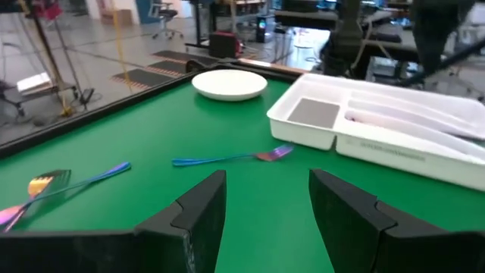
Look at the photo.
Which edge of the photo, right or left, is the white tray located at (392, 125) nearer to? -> right
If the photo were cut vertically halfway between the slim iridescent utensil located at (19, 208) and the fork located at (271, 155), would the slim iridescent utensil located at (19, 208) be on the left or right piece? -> left
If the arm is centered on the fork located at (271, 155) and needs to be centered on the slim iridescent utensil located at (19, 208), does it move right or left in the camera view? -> left
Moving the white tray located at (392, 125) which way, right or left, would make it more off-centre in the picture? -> right
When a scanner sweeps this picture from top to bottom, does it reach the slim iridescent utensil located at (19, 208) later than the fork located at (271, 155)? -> yes
